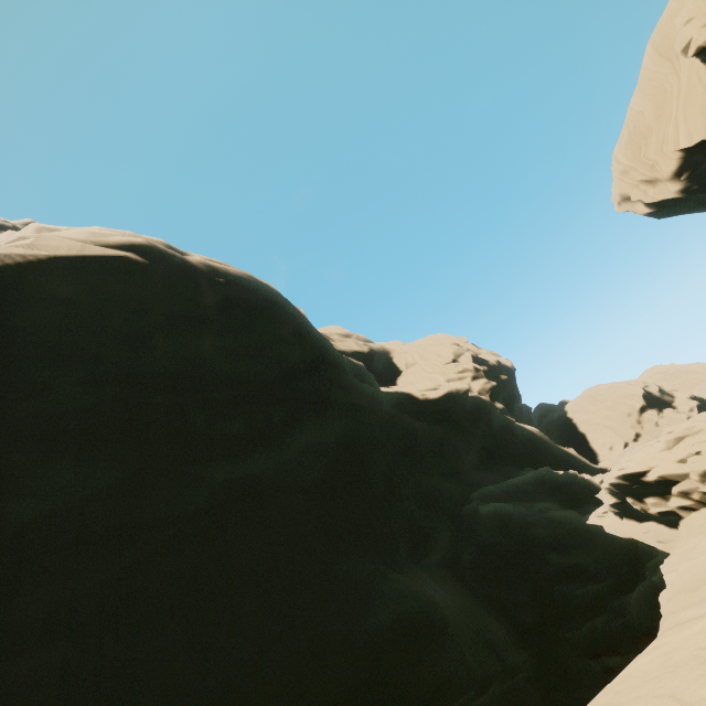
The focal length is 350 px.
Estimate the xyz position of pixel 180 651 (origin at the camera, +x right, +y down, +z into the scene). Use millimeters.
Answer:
(-6113, 10566, 12500)

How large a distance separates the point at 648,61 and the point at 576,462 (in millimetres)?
38239

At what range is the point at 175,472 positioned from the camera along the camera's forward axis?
17000 mm

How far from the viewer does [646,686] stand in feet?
14.8

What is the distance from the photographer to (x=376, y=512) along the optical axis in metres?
22.7

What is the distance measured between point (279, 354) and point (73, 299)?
42.4 feet

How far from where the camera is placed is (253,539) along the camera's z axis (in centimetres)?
1719

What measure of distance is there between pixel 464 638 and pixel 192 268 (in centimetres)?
2783

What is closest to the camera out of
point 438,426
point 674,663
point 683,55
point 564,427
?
point 674,663

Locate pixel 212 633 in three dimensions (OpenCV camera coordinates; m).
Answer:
(-5.26, 10.51, 13.21)

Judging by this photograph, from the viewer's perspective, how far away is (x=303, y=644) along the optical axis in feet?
46.5

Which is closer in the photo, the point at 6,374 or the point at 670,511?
the point at 670,511

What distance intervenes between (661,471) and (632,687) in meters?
11.4

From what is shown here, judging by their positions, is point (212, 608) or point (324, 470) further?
point (324, 470)

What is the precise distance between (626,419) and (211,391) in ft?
175

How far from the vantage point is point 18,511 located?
41.5 feet

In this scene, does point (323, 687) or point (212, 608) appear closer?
point (323, 687)

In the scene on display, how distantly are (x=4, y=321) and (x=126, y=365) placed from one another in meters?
5.20

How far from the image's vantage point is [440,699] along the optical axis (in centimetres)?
1363

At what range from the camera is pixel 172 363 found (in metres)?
21.7

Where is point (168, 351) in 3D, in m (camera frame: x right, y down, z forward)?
(-11.28, -0.10, 21.55)

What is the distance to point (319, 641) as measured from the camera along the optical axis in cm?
1448

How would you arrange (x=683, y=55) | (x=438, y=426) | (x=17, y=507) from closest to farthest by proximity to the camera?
(x=17, y=507)
(x=683, y=55)
(x=438, y=426)
